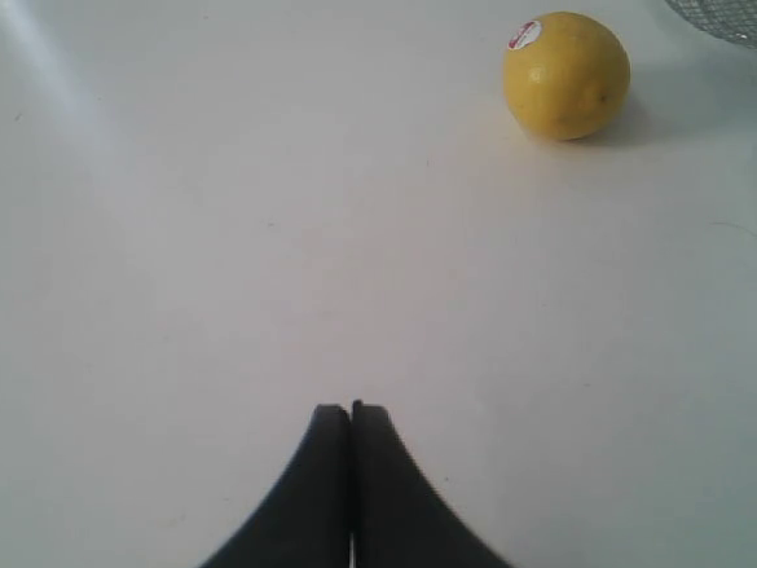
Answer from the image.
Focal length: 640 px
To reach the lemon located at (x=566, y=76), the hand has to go right.
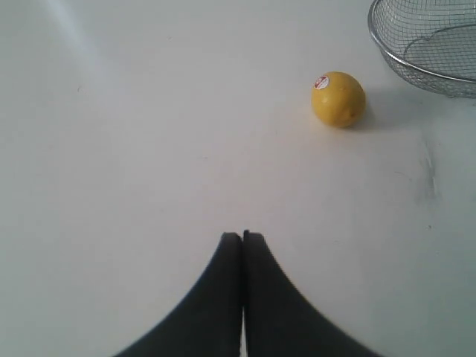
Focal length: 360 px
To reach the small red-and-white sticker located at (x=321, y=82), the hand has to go right.
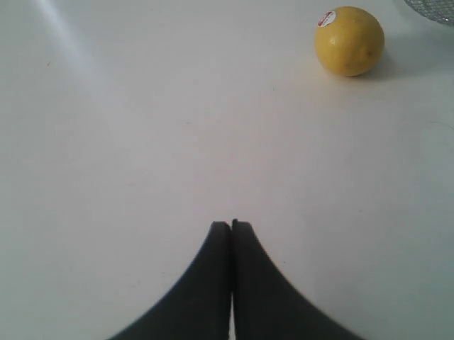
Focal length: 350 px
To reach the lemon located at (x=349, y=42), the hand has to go right.
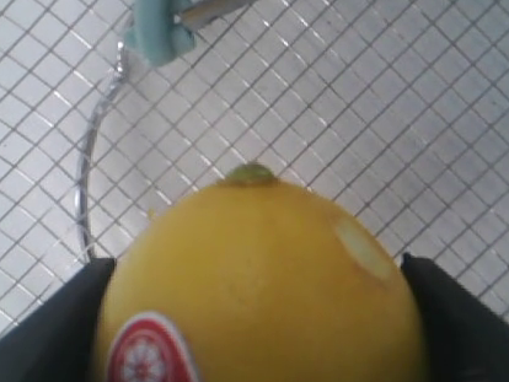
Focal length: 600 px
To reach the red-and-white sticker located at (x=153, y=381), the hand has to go left.
